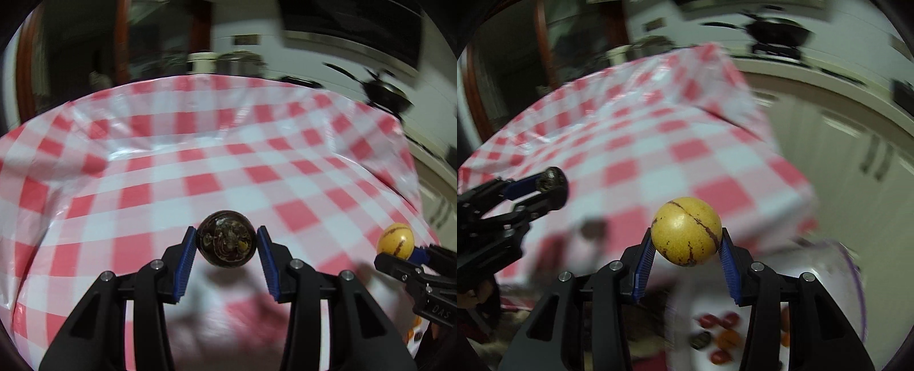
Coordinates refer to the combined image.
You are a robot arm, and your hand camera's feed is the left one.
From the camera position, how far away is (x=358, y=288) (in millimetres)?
49

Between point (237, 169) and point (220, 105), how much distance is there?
20.2 cm

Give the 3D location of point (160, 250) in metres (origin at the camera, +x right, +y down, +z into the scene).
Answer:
(-0.076, 0.072, 0.182)

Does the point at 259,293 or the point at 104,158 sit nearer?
the point at 259,293

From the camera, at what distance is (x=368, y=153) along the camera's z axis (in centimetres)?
34.9

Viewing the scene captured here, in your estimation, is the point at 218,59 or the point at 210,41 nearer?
the point at 218,59

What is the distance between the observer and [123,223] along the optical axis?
0.679 ft

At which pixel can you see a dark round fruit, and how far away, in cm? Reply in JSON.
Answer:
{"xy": [227, 239], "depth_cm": 10.2}

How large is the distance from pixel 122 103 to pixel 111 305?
0.429 meters

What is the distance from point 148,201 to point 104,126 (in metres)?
0.254

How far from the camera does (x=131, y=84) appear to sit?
0.324 metres

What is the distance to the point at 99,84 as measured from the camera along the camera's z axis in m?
1.381

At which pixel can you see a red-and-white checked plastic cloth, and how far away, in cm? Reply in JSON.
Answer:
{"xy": [300, 214], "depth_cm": 23.6}

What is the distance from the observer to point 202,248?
0.352ft

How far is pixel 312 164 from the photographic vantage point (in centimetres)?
35.6

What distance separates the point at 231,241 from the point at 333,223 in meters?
0.197

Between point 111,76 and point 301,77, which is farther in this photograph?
point 111,76

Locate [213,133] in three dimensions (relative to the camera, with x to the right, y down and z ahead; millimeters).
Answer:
(-35, -136, 428)

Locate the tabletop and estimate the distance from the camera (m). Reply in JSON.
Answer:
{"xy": [200, 183], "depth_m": 0.288}

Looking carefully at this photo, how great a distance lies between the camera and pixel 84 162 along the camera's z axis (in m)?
0.260
